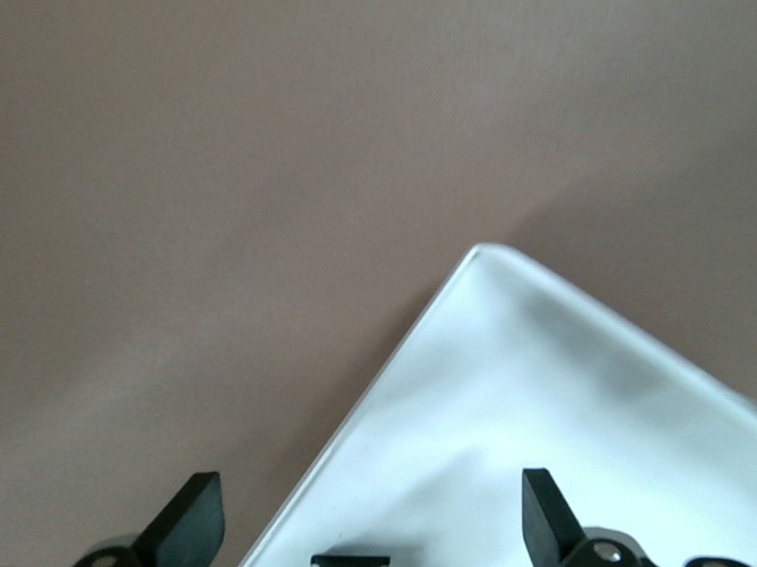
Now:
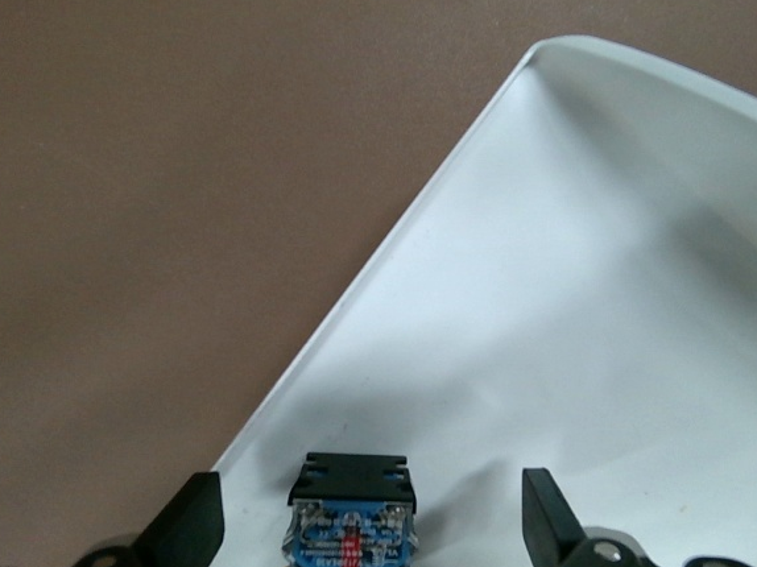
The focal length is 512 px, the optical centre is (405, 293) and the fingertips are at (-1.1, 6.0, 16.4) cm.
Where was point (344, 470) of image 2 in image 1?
out of view
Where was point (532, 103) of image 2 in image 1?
[477, 286]
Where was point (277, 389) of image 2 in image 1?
[285, 509]
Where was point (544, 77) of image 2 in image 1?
[485, 267]
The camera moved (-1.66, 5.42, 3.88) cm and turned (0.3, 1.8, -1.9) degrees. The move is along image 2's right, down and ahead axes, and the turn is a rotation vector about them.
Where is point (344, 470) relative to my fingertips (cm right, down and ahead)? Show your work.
In image 1: out of view, so can't triangulate
Depth by eye ~ 15.4 cm
Right of the camera = (x - centre x) * depth / focal length = (344 - 405) * 15.4 / 512 = -1.8 cm
Down from the camera = (y - centre y) * depth / focal length = (470 - 293) * 15.4 / 512 = 5.3 cm
Offset = (right, down, depth) - fingertips = (-1.8, 5.3, 15.4) - (-1.1, 6.0, 16.4) = (-0.7, -0.7, -1.0) cm
Between the fingers? yes
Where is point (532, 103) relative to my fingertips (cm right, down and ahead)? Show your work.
In image 1: (477, 286)
Lens distortion: small
Without the rotation = (477, 286) rotated by (-0.3, -1.8, 1.9) degrees = (461, 291)
Disparity in y = 291 - 103 = 188 px
Pixels from centre = 291 - 293 = -2 px
Depth = (focal length * move down - pixels from centre * move ahead) / disparity = (512 * 5.42 - (-2) * 3.88) / 188 = (2775.04 - (-7.76)) / 188 = 2782.8 / 188 = 14.8 cm
Right of the camera = (x - centre x) * depth / focal length = (532 - 405) * 14.8 / 512 = 3.7 cm
Down from the camera = (y - centre y) * depth / focal length = (103 - 293) * 14.8 / 512 = -5.5 cm
Offset = (right, down, depth) - fingertips = (3.7, -5.5, 14.8) - (-1.1, 6.0, 16.4) = (4.8, -11.5, -1.6) cm
Between the fingers? no
